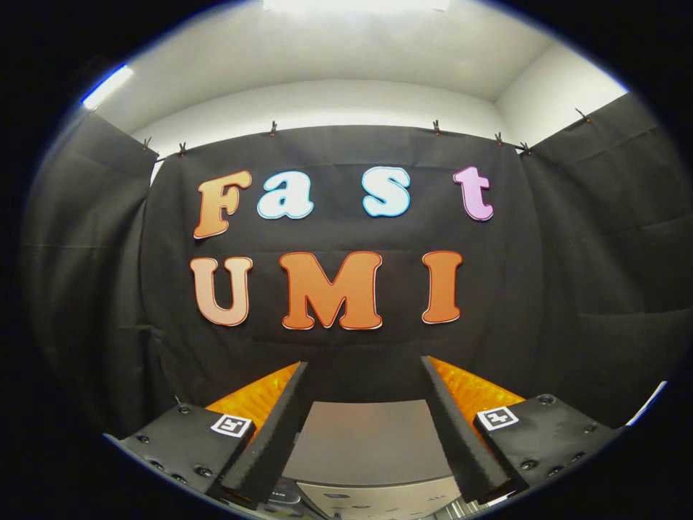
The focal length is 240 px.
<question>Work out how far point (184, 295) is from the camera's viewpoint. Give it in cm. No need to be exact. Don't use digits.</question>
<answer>eighty-six centimetres</answer>
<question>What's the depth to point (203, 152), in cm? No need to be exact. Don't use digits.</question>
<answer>ninety-eight centimetres</answer>
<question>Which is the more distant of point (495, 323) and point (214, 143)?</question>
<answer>point (214, 143)</answer>
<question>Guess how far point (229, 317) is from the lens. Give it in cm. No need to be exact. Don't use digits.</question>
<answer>eighty-three centimetres</answer>
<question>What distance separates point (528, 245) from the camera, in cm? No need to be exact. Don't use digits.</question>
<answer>eighty-one centimetres</answer>
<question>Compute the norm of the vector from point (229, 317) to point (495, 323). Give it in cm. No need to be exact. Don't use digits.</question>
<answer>one hundred five centimetres</answer>
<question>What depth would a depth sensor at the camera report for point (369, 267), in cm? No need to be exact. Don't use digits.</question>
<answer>eighty-two centimetres</answer>
